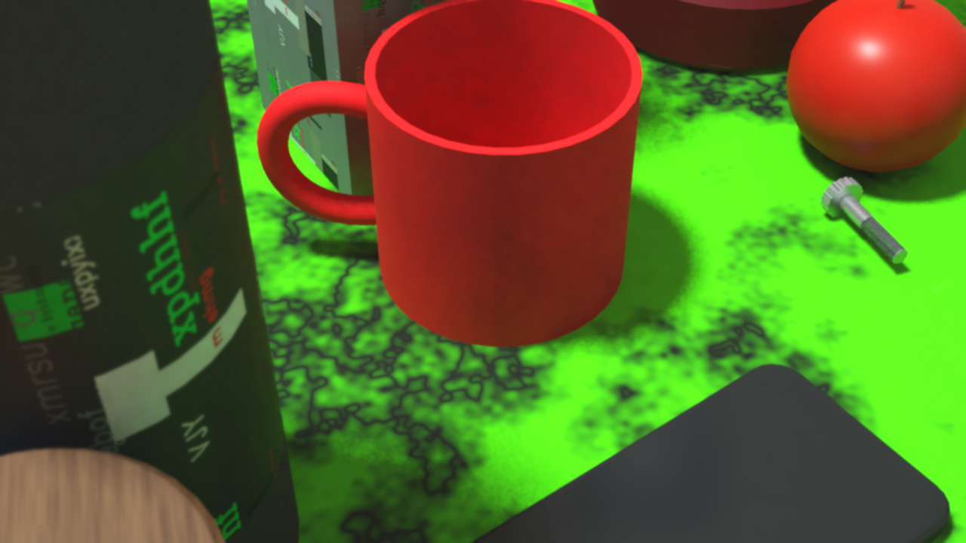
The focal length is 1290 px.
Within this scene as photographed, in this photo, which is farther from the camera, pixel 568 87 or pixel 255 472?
pixel 568 87

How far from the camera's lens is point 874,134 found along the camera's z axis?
433mm

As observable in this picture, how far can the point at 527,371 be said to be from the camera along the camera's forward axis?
397 mm

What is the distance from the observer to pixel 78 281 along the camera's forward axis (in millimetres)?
231

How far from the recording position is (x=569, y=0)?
1.804ft

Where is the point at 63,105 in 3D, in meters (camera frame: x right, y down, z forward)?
(-0.068, -0.027, 0.208)

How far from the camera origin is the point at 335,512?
35.9 cm

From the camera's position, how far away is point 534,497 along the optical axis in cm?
36.2

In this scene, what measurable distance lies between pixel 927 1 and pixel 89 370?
31.8 cm

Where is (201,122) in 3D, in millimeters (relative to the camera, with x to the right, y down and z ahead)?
(-52, -28, 240)

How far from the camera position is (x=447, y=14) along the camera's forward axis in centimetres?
40.7

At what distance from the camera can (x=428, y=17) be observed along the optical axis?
1.324ft

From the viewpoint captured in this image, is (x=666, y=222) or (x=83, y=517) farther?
(x=666, y=222)

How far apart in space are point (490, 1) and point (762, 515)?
17.9cm

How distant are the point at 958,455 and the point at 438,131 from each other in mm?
193

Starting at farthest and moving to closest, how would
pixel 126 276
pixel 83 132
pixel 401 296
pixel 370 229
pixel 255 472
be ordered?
pixel 370 229 > pixel 401 296 > pixel 255 472 > pixel 126 276 > pixel 83 132

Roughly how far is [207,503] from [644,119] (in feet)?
0.85

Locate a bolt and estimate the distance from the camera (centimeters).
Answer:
(849,204), 43.8 centimeters
